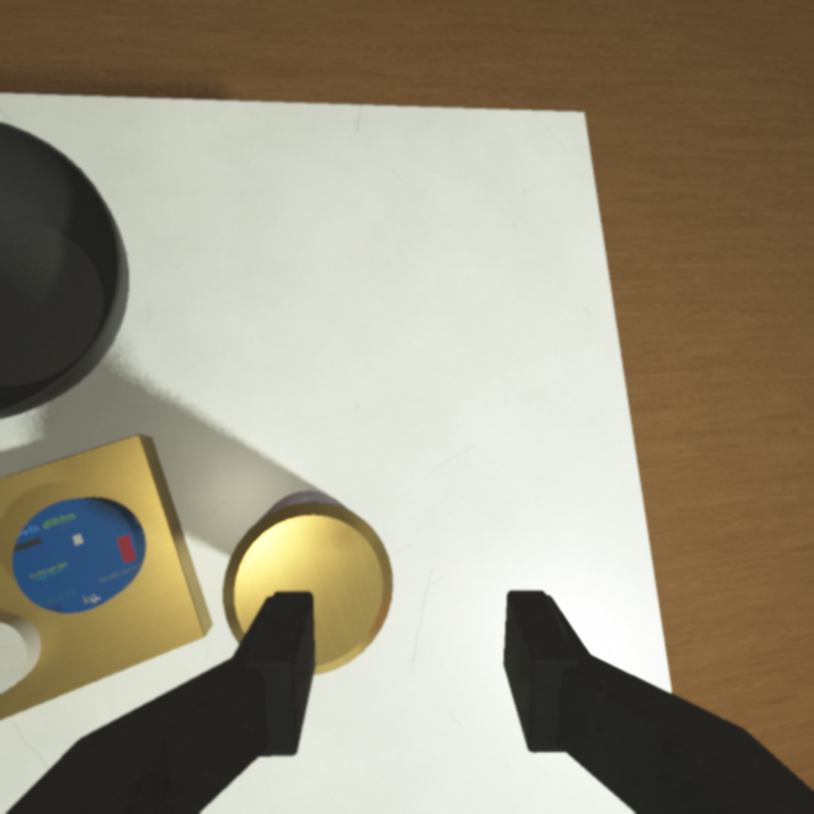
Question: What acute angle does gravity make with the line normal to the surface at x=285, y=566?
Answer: around 0°

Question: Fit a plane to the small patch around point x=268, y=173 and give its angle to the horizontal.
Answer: around 0°

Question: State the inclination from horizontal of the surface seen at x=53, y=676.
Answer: around 0°

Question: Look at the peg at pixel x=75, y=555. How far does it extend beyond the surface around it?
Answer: around 1.6 cm

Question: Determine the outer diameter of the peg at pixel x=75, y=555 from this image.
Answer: around 5.0 cm

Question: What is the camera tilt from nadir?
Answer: around 13°

